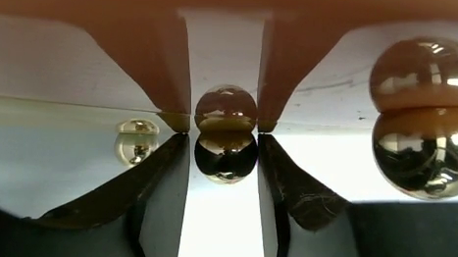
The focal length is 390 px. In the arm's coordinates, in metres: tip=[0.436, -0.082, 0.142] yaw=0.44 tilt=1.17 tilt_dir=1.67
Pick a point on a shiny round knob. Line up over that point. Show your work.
Shiny round knob: pixel (432, 151)
Spot straight below the gripper: (222, 142)
Error right in the image ~ -0.010 m (measured parallel to the ground, though from here the point appears right of the landing spot)
Error up in the image ~ -0.006 m
Image right, in the arm's axes = (cos(yaw), sin(yaw)) = (cos(0.44), sin(0.44)) = (0.905, 0.426)
Image up, in the arm's axes = (-sin(yaw), cos(yaw)) = (-0.426, 0.905)
Move = error right * image right + error up * image up = -0.010 * (0.905, 0.426) + (-0.006) * (-0.426, 0.905) = (-0.006, -0.010) m
New position = tip + move = (0.436, -0.082) + (-0.006, -0.010) = (0.430, -0.092) m
Distance to move = sqrt((-0.006)**2 + (-0.010)**2) = 0.012 m
Lined up to begin with (within 0.02 m)? 0.012 < 0.02, so yes
